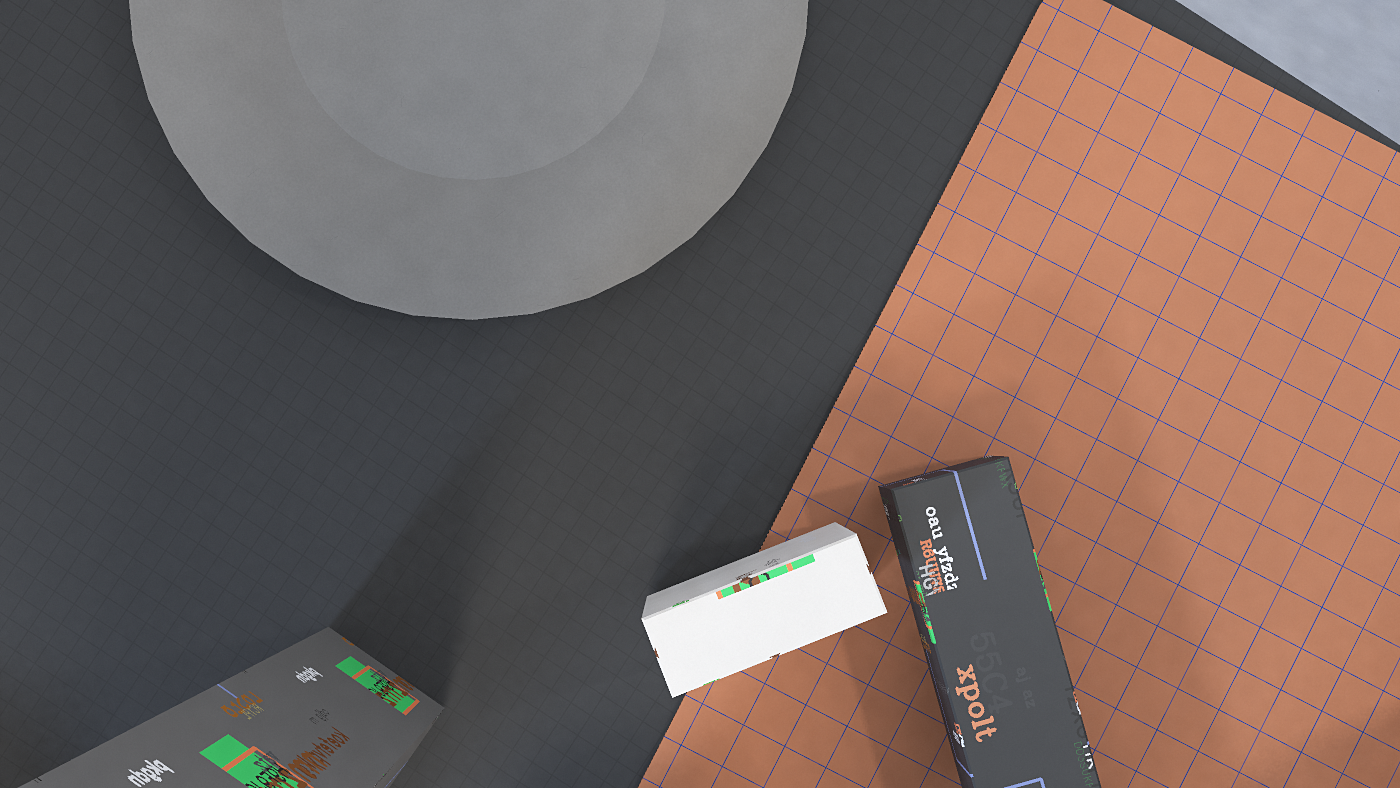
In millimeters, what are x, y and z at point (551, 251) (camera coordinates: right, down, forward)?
(-53, -51, 564)

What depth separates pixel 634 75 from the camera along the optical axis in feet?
1.89

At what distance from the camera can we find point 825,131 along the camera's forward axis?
0.58 meters

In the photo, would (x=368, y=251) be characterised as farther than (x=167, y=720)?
Yes

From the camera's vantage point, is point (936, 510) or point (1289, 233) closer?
point (936, 510)

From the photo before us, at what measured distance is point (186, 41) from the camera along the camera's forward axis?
56.5 cm

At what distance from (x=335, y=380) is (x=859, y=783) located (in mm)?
241

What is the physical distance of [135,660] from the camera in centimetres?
57.1

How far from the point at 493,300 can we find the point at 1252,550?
0.29 metres

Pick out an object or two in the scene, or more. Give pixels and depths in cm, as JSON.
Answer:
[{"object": "box", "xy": [761, 607], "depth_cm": 49.8}]

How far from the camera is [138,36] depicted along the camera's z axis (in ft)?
1.85

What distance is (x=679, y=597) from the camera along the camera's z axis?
20.39 inches

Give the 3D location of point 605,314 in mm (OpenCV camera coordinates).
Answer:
(-35, -29, 576)

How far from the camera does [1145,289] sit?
57.5cm

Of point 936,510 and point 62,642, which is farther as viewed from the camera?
point 62,642

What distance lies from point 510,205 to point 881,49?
148 mm

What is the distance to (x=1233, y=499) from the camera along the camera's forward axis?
22.58 inches

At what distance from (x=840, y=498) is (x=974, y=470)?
57mm
